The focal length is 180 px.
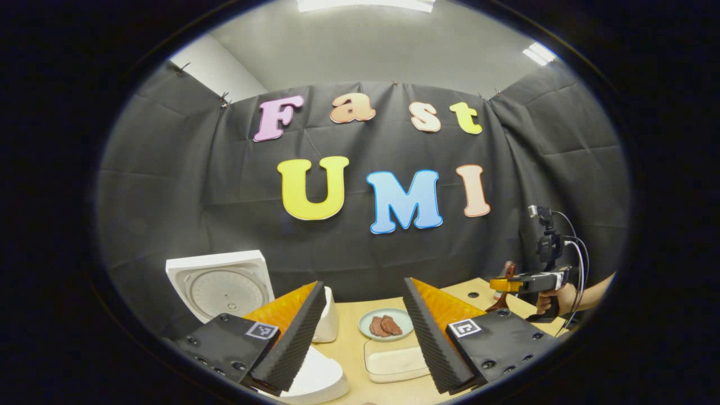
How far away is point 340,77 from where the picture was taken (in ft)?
6.04

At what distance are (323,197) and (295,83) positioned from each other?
2283 mm

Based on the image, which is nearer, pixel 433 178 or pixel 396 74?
pixel 433 178

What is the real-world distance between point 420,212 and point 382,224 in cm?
19.3

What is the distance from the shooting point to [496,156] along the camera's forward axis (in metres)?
0.73

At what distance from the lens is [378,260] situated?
81.7 centimetres

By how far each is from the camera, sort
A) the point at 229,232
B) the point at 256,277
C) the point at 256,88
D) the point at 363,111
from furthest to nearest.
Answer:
1. the point at 256,88
2. the point at 363,111
3. the point at 229,232
4. the point at 256,277

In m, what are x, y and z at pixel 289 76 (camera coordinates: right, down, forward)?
(-0.962, -1.966, 1.686)

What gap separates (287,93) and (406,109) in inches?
30.89

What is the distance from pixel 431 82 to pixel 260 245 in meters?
2.79

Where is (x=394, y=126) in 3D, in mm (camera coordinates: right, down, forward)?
(182, -473, 864)

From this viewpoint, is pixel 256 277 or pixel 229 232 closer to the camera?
pixel 256 277

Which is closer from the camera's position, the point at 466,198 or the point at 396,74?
the point at 466,198

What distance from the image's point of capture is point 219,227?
2.468 feet

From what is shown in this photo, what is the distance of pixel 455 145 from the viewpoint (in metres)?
0.84

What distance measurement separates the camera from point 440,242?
812mm

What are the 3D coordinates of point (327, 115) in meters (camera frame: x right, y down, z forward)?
(-0.190, -0.578, 0.890)

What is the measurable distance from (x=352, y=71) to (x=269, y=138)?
1.80 meters

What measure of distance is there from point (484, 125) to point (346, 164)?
0.87 metres

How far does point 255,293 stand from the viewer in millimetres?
342

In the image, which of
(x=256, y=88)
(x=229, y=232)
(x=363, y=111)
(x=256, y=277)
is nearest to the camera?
(x=256, y=277)

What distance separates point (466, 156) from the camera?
83.4cm

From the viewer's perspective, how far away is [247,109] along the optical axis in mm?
862
